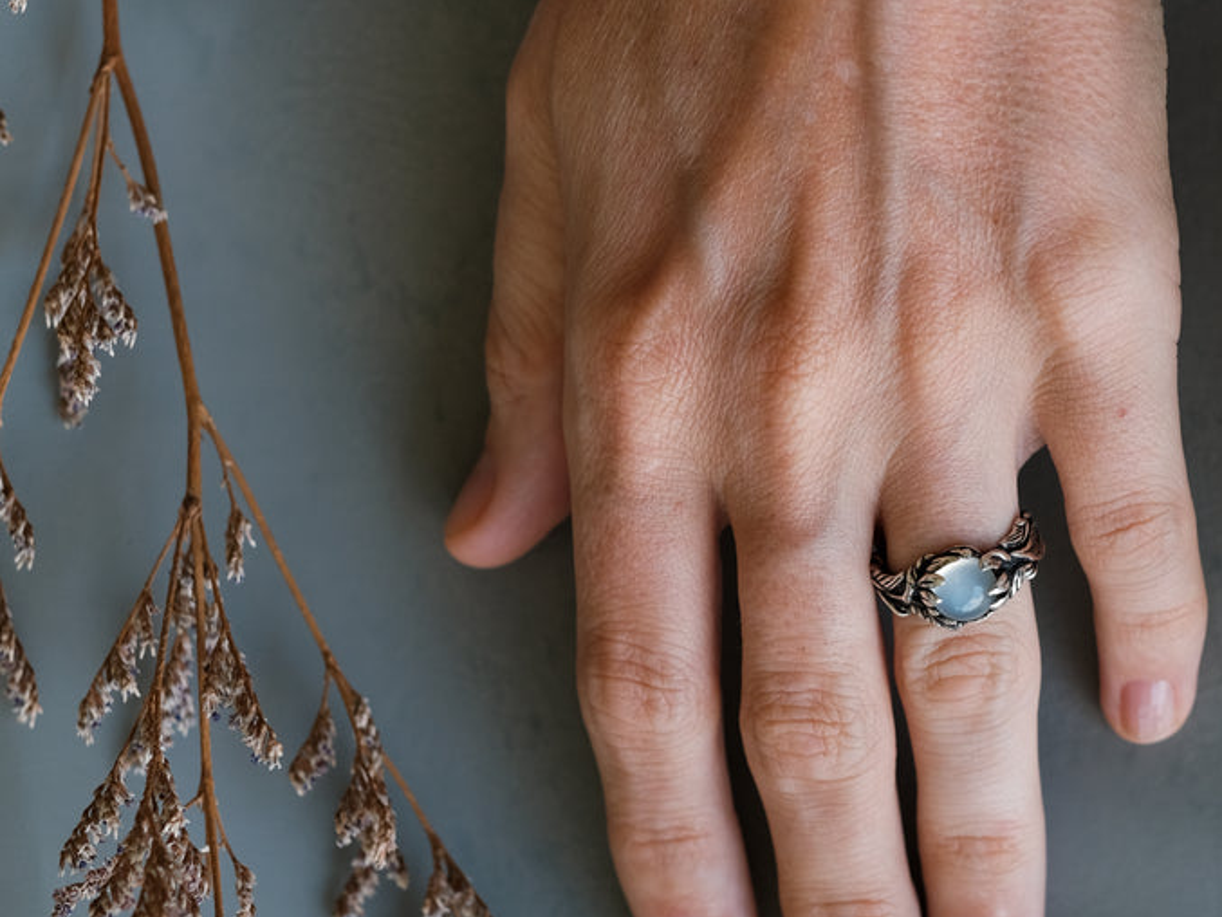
> What's the camera's distance to the surface at (370, 809) in inches?
about 12 inches
> Kindly provide the distance between the ring near (962, 578) and the surface at (370, 809). I need it in inches.
about 3 inches
> Compute the depth of the ring near (962, 578) in camera coordinates. I need it in inches.
about 12 inches
> what is distance of the surface at (55, 809) to the camera
I need it in inches.
about 13 inches
